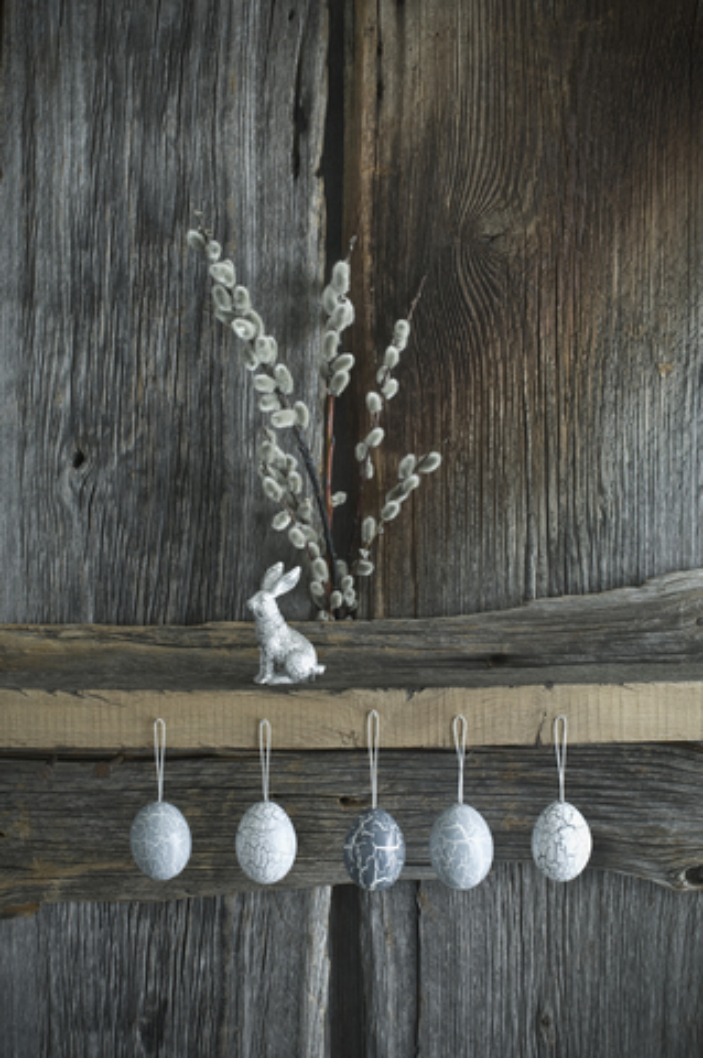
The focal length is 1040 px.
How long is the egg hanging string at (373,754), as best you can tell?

0.071 meters

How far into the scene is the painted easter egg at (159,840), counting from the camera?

0.732 meters

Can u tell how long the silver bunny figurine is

0.082 meters

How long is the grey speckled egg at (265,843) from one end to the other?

0.059 meters

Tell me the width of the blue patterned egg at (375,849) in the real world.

0.042 meters

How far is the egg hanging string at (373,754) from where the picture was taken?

0.805 meters

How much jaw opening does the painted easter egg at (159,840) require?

0.042 meters

